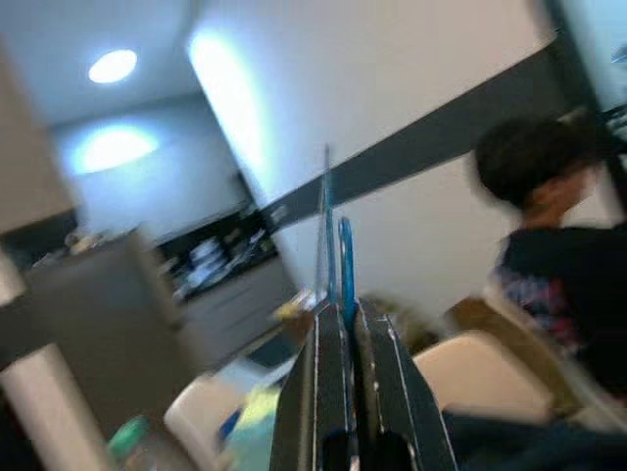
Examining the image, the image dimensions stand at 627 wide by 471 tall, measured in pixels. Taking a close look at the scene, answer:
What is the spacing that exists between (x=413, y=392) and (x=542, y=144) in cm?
92.3

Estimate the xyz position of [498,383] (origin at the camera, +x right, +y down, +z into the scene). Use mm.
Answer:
(396, 317, 858)

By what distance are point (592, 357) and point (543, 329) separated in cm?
9.9

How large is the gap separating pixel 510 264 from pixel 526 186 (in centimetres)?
19.1

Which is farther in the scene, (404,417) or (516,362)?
(516,362)

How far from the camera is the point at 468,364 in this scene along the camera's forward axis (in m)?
0.865

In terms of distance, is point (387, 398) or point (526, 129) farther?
point (526, 129)

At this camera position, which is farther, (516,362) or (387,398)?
(516,362)

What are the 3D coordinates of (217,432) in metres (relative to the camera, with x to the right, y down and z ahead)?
(-0.300, 0.604, 1.231)

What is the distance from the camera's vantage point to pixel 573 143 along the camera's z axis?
830 millimetres

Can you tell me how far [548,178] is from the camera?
0.842 meters

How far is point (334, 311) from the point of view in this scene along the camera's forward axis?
9.4cm

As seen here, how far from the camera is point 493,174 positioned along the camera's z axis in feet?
2.960

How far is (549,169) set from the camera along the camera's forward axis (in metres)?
0.836

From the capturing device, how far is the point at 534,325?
2.887 feet

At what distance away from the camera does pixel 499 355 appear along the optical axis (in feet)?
2.844

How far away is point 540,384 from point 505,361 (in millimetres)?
86

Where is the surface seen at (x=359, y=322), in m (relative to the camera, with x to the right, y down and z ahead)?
(0.010, 0.020, 0.094)

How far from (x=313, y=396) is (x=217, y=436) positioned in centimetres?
132.5

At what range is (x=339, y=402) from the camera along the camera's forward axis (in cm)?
7.0
